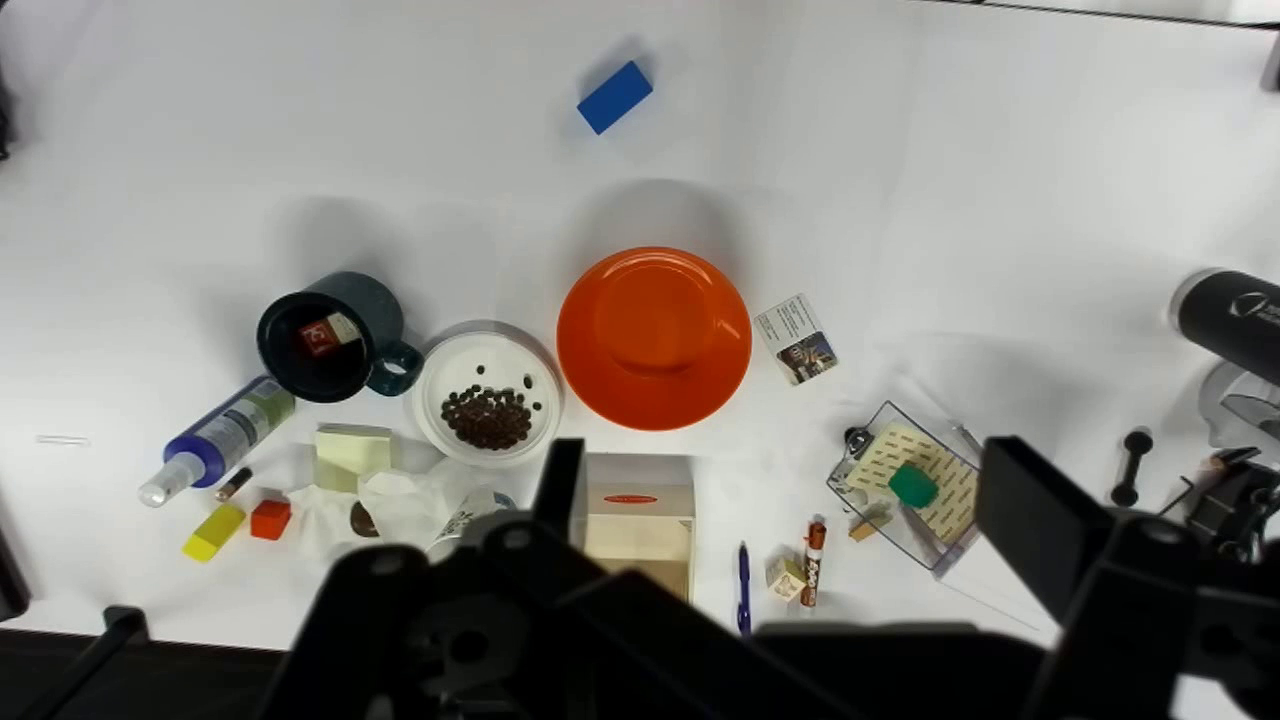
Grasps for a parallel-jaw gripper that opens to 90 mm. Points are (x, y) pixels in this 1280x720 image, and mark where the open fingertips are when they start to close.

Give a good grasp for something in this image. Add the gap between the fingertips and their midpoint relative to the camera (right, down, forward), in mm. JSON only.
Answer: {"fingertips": [[598, 71], [634, 121]], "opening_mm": 49, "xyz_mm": [-24, -224, 610]}

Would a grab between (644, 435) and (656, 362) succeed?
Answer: Yes

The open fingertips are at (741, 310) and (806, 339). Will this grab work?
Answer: No

